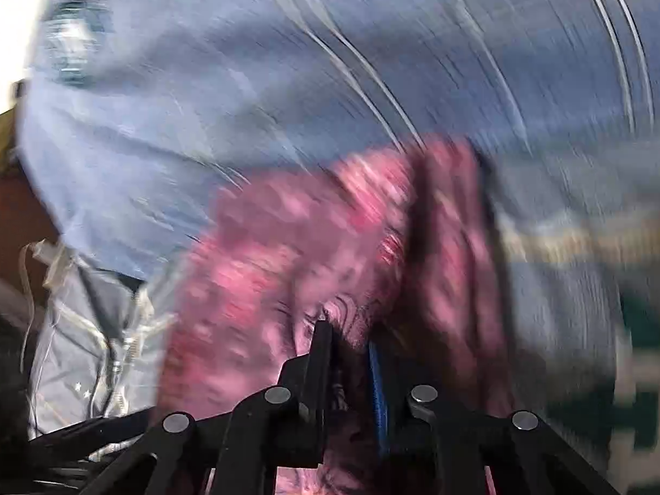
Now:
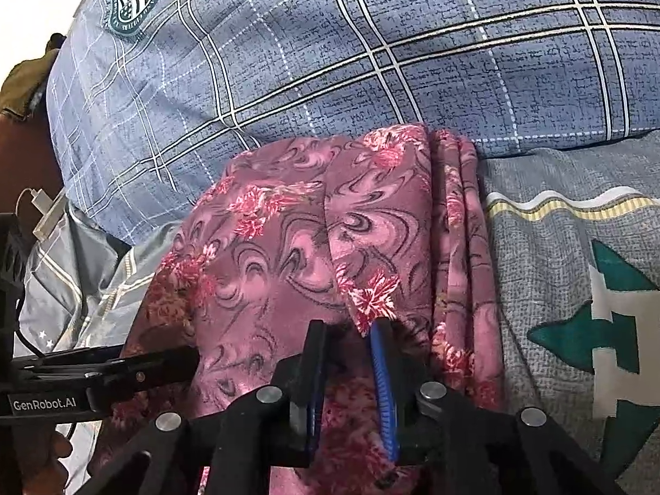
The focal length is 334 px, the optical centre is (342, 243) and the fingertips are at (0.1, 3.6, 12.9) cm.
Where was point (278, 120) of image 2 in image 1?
[254, 149]
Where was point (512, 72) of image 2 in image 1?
[506, 54]
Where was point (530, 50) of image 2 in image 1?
[524, 24]
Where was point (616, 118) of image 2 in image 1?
[633, 94]
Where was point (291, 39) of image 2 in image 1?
[247, 60]
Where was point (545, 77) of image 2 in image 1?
[546, 52]
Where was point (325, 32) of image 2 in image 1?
[281, 45]
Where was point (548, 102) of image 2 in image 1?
[553, 84]
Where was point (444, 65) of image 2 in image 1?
[425, 60]
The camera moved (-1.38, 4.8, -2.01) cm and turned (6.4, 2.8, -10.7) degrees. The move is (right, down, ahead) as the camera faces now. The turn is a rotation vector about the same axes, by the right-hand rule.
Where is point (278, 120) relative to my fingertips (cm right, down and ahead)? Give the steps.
Match in image 1: (254, 149)
Lens distortion: small
Without the rotation = (254, 149) rotated by (-6.4, -2.8, 10.7) degrees = (254, 171)
Parallax in y = 171 - 120 = 51 px
Pixels from centre = 171 - 243 = -72 px
Depth = (focal length * move down - pixels from centre * move ahead) / parallax = (334 * 4.8 - (-72) * (-2.01)) / 51 = (1603.2 - 144.72) / 51 = 1458.48 / 51 = 28.6 cm
Right of the camera ~ -5.8 cm
Down from the camera ~ -11.3 cm
Offset = (right, down, depth) - fingertips = (-5.8, -11.3, 28.6) - (0.1, 3.6, 12.9) = (-5.9, -14.9, 15.7) cm
If I closed now, would that point be between the fingertips? no
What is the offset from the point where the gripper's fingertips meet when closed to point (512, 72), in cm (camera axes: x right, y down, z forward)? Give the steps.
Match in image 1: (506, 54)
Lens distortion: too large to triangulate
Estimated depth ~ 18.1 cm
Right of the camera ~ 11.4 cm
Down from the camera ~ -11.5 cm
Offset = (right, down, depth) - fingertips = (11.4, -11.5, 18.1) - (0.1, 3.6, 12.9) = (11.3, -15.1, 5.2) cm
If I closed now, would that point be between the fingertips? no
